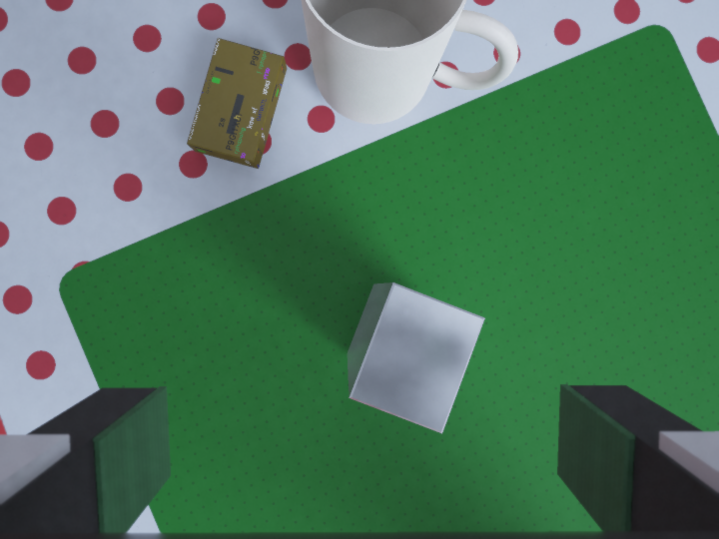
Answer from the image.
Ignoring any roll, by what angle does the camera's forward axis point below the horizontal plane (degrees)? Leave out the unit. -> 87
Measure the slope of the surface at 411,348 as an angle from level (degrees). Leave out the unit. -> 0
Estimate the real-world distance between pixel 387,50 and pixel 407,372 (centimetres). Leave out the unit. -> 14
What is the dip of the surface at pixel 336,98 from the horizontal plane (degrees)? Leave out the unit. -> 89
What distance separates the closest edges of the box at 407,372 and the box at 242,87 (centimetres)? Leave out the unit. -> 11
